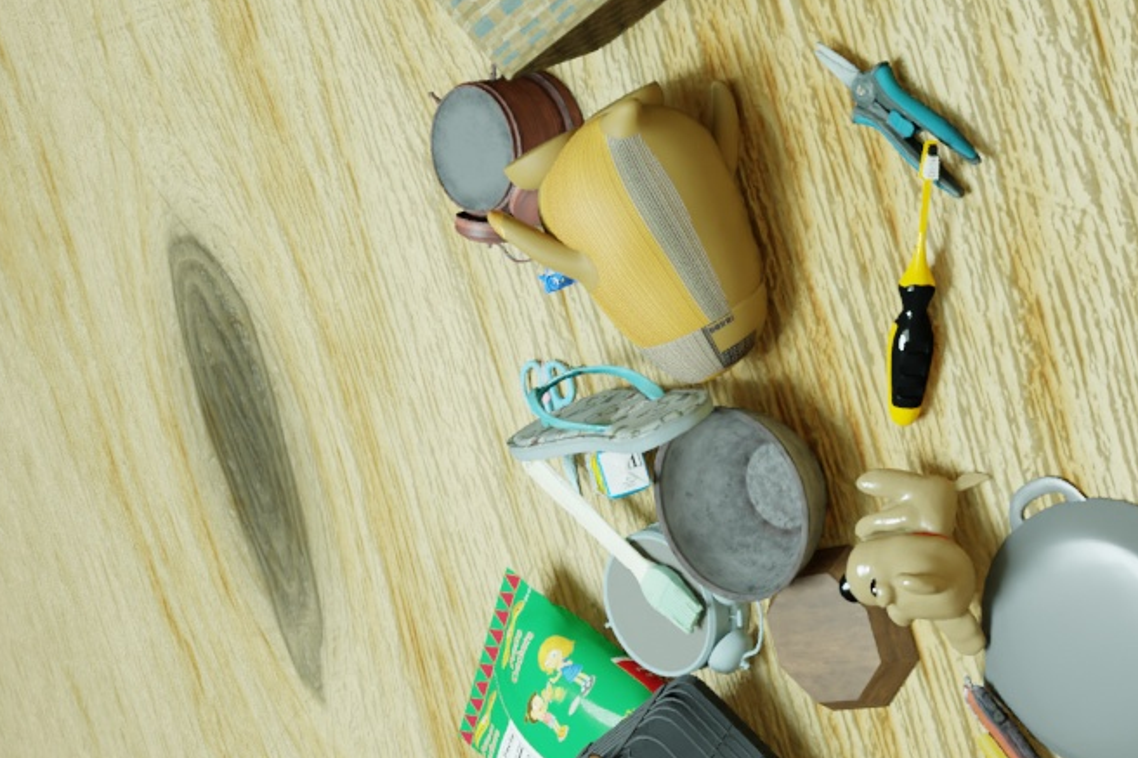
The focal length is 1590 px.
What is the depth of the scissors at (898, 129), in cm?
103.8
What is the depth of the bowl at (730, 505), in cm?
116.6
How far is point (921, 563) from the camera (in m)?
1.012
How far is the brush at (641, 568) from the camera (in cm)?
125.8
